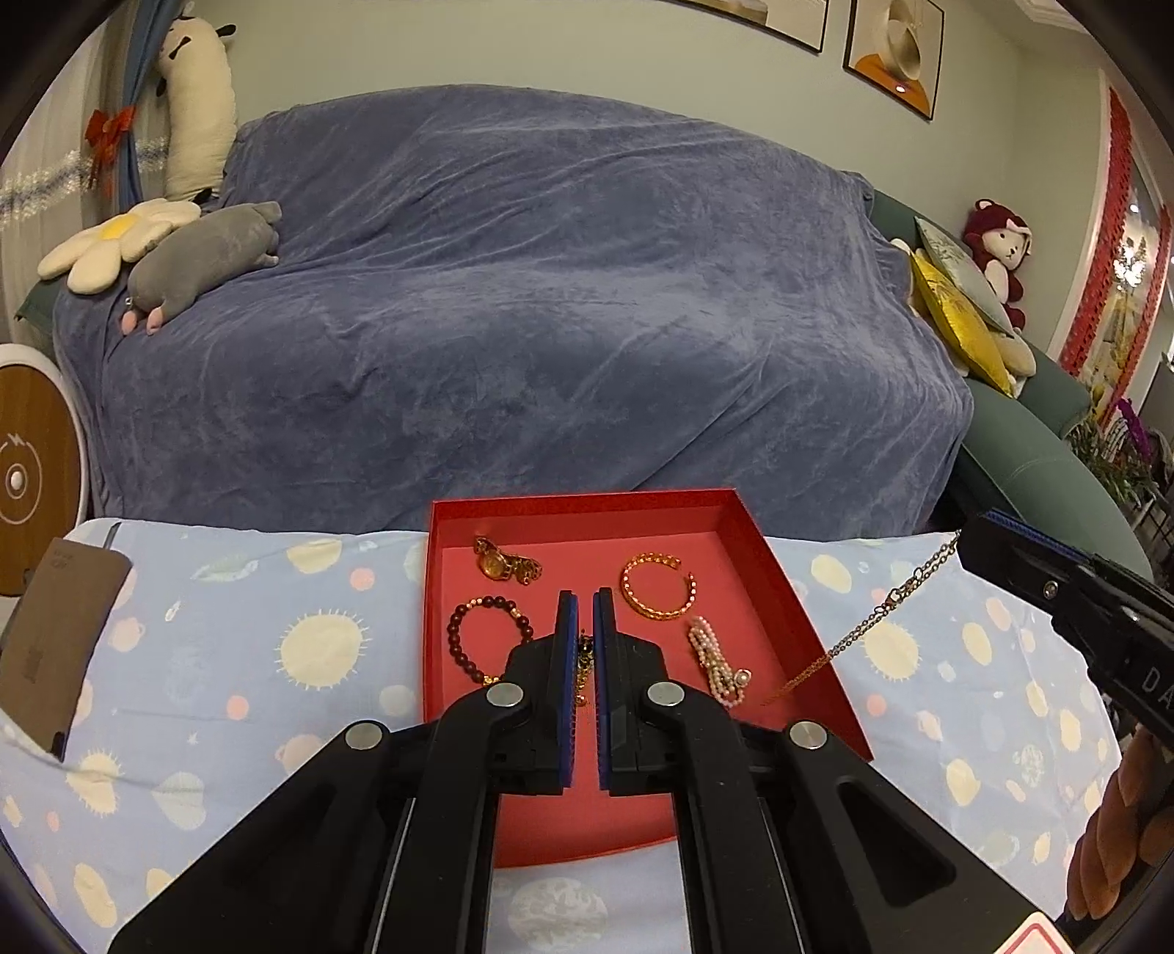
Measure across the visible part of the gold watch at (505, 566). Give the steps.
Actual size ≈ 5.0 cm
Edge pixels: (474, 552), (535, 580)
Size in the image = sqrt((535 - 474)^2 + (580 - 552)^2) = 67 px
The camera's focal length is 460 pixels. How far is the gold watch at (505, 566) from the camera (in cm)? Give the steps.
Distance = focal length * actual size / size in the image = 460 * 5.0 / 67 = 34.3 cm
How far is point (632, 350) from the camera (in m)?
0.71
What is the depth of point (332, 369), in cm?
63.2
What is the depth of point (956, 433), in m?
0.87
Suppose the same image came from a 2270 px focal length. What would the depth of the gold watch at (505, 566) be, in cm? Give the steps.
Distance = focal length * actual size / size in the image = 2270 * 5.0 / 67 = 169.4 cm
